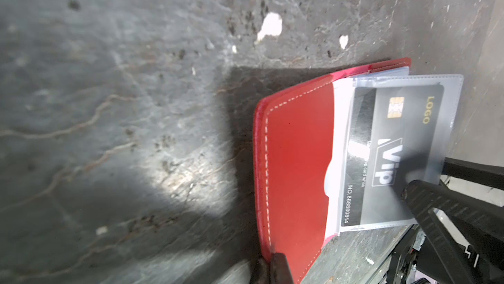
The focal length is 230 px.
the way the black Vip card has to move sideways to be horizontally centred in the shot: left.
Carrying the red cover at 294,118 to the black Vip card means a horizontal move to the right in the frame.
